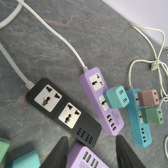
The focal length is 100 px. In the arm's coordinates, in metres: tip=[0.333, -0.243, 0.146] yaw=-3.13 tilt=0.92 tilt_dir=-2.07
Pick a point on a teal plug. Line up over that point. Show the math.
Teal plug: pixel (116, 96)
Spot straight below the gripper: (53, 130)
Gap right in the picture ≈ 0.104 m
Gap up in the picture ≈ 0.061 m
Picture right, in the arm's axes = (cos(yaw), sin(yaw)) = (cos(-3.13), sin(-3.13)) = (-1.000, -0.012)
Picture up, in the arm's axes = (-sin(yaw), cos(yaw)) = (0.012, -1.000)
Move = gap right × picture right + gap up × picture up = 0.104 × (-1.000, -0.012) + 0.061 × (0.012, -1.000) = (-0.103, -0.062) m
Target = tip + move = (0.333, -0.243) + (-0.103, -0.062) = (0.230, -0.305) m
Distance to move = √((-0.103)² + (-0.062)²) = 0.120 m
Lined up before moving (within 0.02 m)? 0.120 ≥ 0.02, so no
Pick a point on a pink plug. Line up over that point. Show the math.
Pink plug: pixel (148, 97)
Spot straight below the gripper: (53, 130)
Gap right in the picture ≈ 0.243 m
Gap up in the picture ≈ 0.074 m
Picture right, in the arm's axes = (cos(yaw), sin(yaw)) = (cos(-3.13), sin(-3.13)) = (-1.000, -0.012)
Picture up, in the arm's axes = (-sin(yaw), cos(yaw)) = (0.012, -1.000)
Move = gap right × picture right + gap up × picture up = 0.243 × (-1.000, -0.012) + 0.074 × (0.012, -1.000) = (-0.242, -0.077) m
Target = tip + move = (0.333, -0.243) + (-0.242, -0.077) = (0.091, -0.320) m
Distance to move = √((-0.242)² + (-0.077)²) = 0.254 m
Lined up before moving (within 0.02 m)? 0.254 ≥ 0.02, so no
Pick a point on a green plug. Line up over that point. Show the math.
Green plug: pixel (152, 116)
Spot straight below the gripper: (53, 130)
Gap right in the picture ≈ 0.251 m
Gap up in the picture ≈ 0.025 m
Picture right, in the arm's axes = (cos(yaw), sin(yaw)) = (cos(-3.13), sin(-3.13)) = (-1.000, -0.012)
Picture up, in the arm's axes = (-sin(yaw), cos(yaw)) = (0.012, -1.000)
Move = gap right × picture right + gap up × picture up = 0.251 × (-1.000, -0.012) + 0.025 × (0.012, -1.000) = (-0.251, -0.028) m
Target = tip + move = (0.333, -0.243) + (-0.251, -0.028) = (0.082, -0.271) m
Distance to move = √((-0.251)² + (-0.028)²) = 0.253 m
Lined up before moving (within 0.02 m)? 0.253 ≥ 0.02, so no
